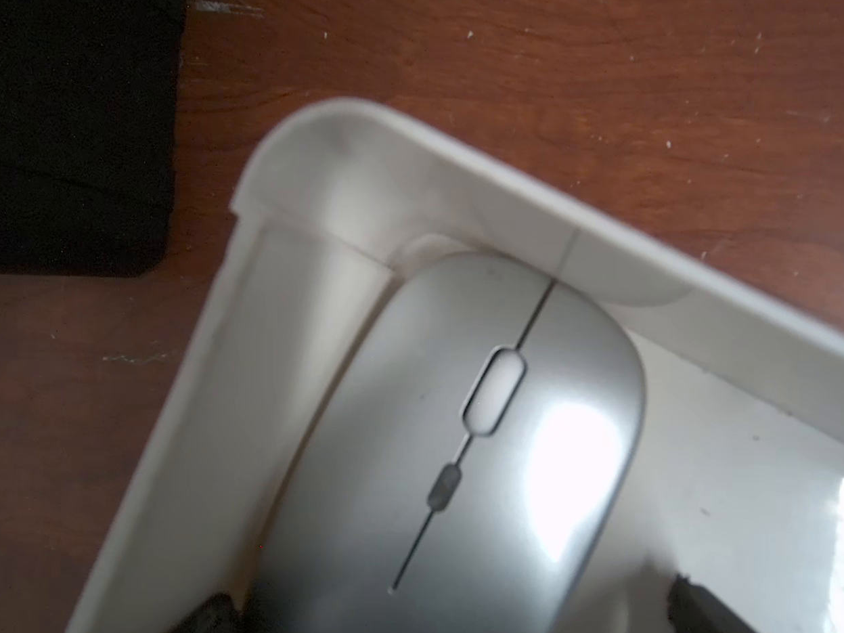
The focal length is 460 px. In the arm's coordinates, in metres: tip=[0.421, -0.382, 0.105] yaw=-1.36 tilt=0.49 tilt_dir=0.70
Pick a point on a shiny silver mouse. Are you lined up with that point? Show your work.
Shiny silver mouse: at (456, 463)
Where the gripper would land: (516, 473)
Gap right in the picture ≈ -0.002 m
Gap up in the picture ≈ 0.027 m
Picture right, in the arm's axes = (cos(yaw), sin(yaw)) = (cos(-1.36), sin(-1.36)) = (0.209, -0.978)
Picture up, in the arm's axes = (-sin(yaw), cos(yaw)) = (0.978, 0.209)
Move = gap right × picture right + gap up × picture up = -0.002 × (0.209, -0.978) + 0.027 × (0.978, 0.209) = (0.026, 0.008) m
Target = tip + move = (0.421, -0.382) + (0.026, 0.008) = (0.447, -0.374) m
Distance to move = √(0.026² + 0.008²) = 0.027 m
Lined up (within 0.02 m)? 0.027 ≥ 0.02, so no
